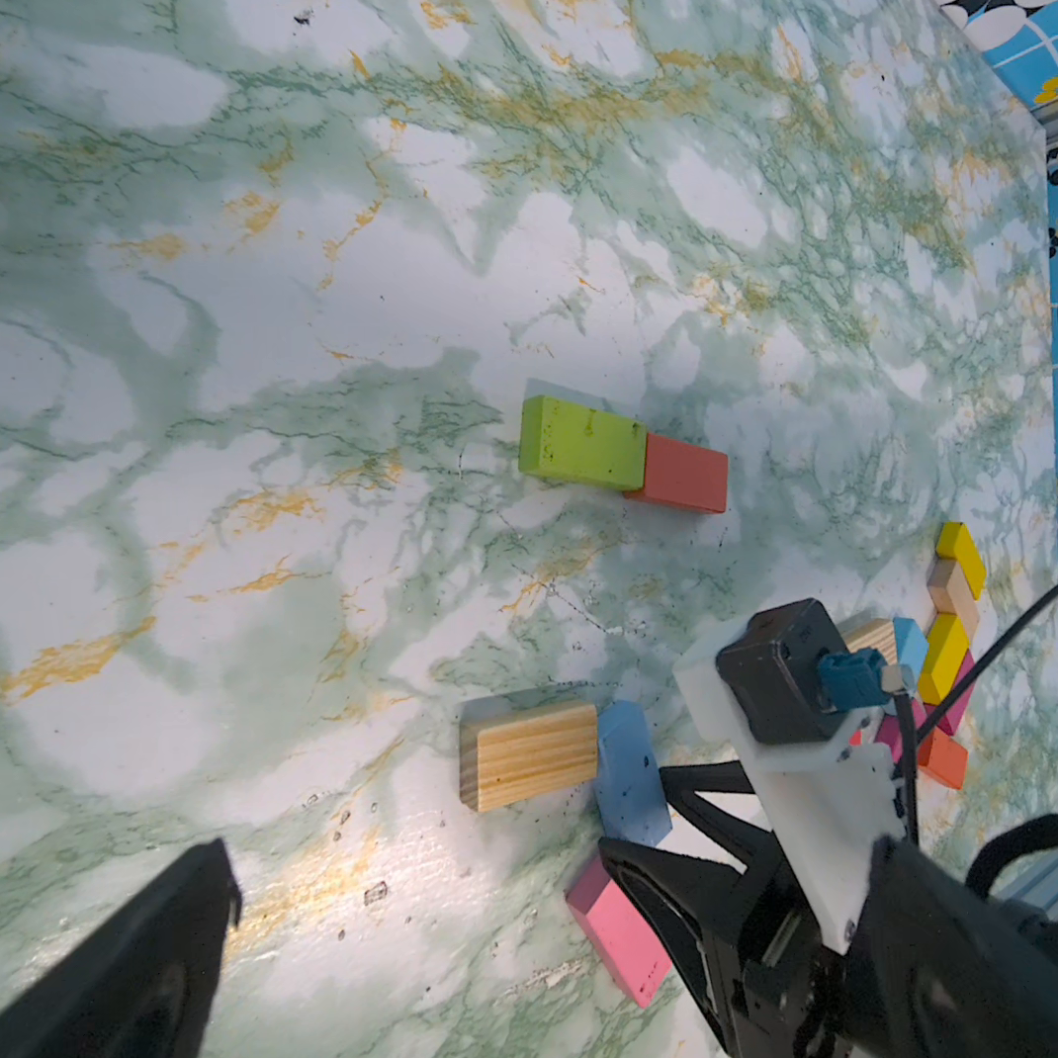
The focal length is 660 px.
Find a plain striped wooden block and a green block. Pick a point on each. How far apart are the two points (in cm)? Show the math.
Plain striped wooden block: at (529, 751), depth ≈ 26.5 cm
Green block: at (581, 443), depth ≈ 28.6 cm
Offset across the image ≈ 11.9 cm
Depth offset = 28.6 - 26.5 = 2.1 cm
Distance = √(offset across the image² + depth offset²) = √(11.9² + 2.1²) = 12.1 cm
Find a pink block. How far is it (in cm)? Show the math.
Location: (628, 945)
Edges: (581, 873), (656, 991)
Size in the image = √((656 - 581)² + (991 - 873)²) = 140 px
Physical size ≈ 6.4 cm
Distance = focal length × physical size / size in the image = 660 × 6.4 / 140 = 30.2 cm
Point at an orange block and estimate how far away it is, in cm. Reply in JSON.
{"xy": [687, 472], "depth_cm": 32.6}
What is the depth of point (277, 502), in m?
0.224
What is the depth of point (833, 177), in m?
0.446
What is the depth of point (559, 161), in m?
0.302
